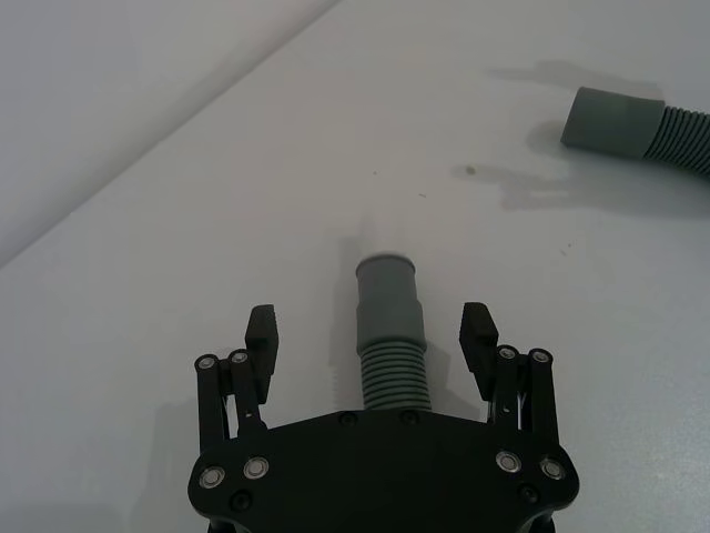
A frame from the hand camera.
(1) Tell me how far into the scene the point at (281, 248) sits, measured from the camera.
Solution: 0.201 metres.
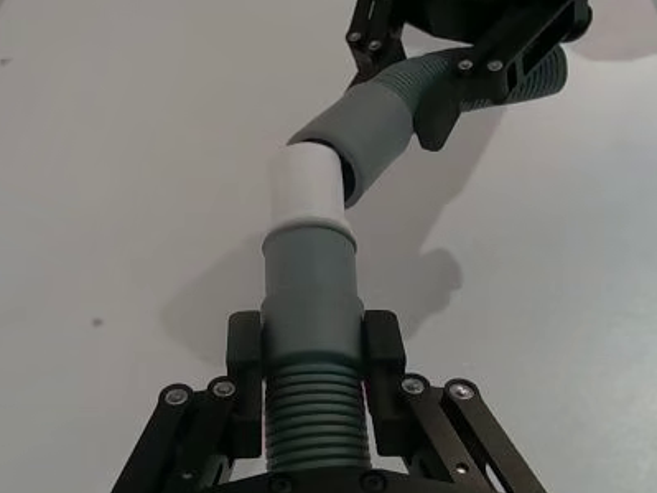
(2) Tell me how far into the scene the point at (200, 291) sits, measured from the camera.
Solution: 0.316 metres.
